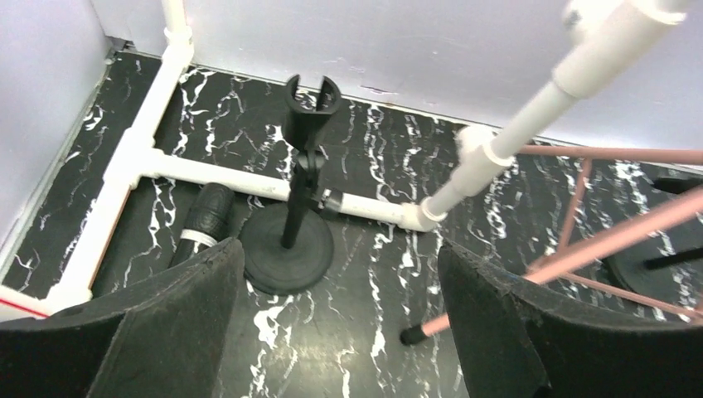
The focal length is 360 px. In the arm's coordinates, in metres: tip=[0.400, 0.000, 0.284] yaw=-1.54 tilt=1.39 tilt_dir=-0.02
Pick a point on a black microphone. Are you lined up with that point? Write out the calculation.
Black microphone: at (206, 230)
Spot straight below the gripper: (279, 340)
Error right in the picture: about -0.089 m
Error up in the picture: about 0.101 m
Picture right, in the arm's axes = (cos(yaw), sin(yaw)) = (cos(-1.54), sin(-1.54)) = (0.031, -1.000)
Picture up, in the arm's axes = (-sin(yaw), cos(yaw)) = (1.000, 0.031)
Move = error right * picture right + error up * picture up = -0.089 * (0.031, -1.000) + 0.101 * (1.000, 0.031) = (0.098, 0.092) m
New position = tip + move = (0.400, 0.000) + (0.098, 0.092) = (0.498, 0.092) m
Distance to move = sqrt(0.098^2 + 0.092^2) = 0.134 m
Lined up (within 0.02 m)? 0.134 >= 0.02, so no
